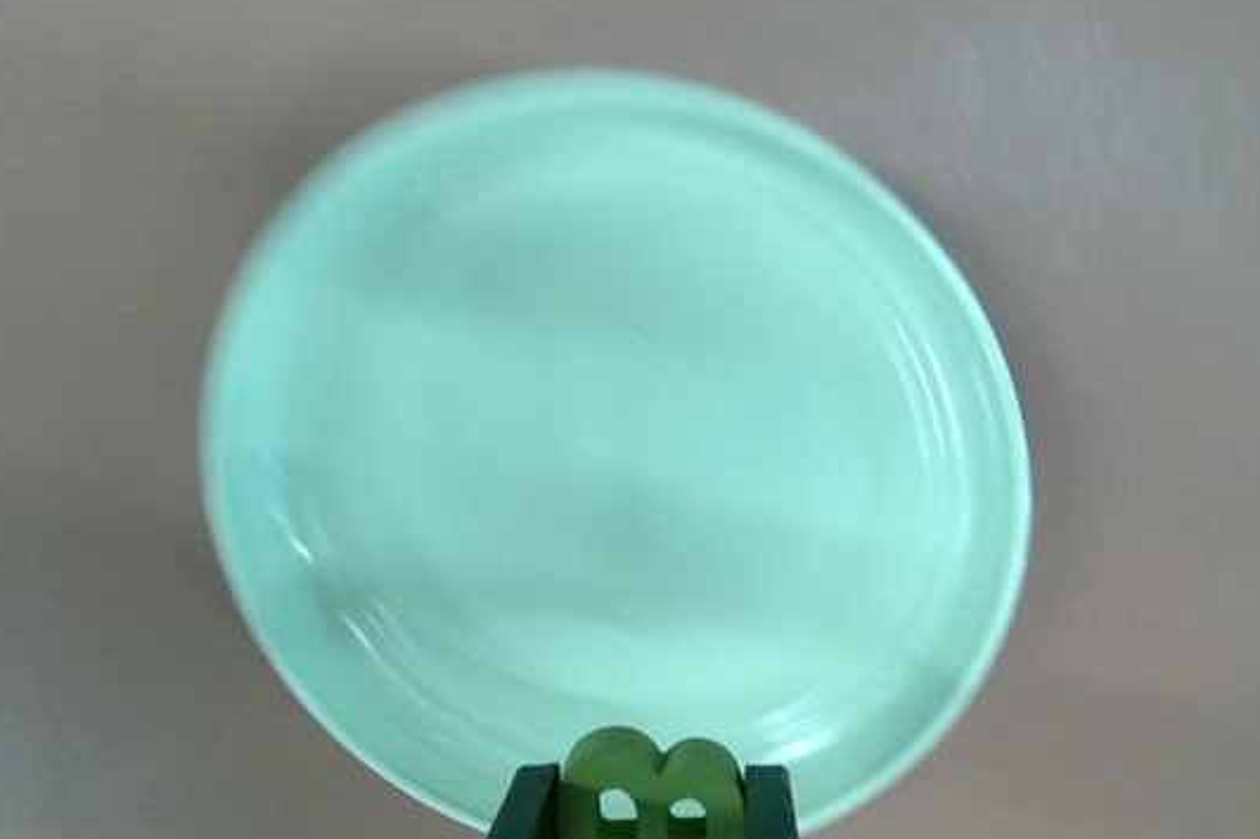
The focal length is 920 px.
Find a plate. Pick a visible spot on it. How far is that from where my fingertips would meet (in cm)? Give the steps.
Where the fingertips would meet: at (651, 814), depth ≈ 16.4 cm
Plate: at (614, 418), depth ≈ 23.3 cm
Ahead = object depth − fingertip depth = 23.3 − 16.4 = 6.9 cm
Right of the fingertips ≈ -1.4 cm
Down from the fingertips ≈ -7.5 cm
Straight-line distance = √(ahead² + right² + down²) = √(6.9² + (-1.4)² + (-7.5)²) = 10.3 cm
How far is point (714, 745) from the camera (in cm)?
15.5
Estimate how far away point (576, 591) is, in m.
0.25
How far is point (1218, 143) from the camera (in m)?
0.20
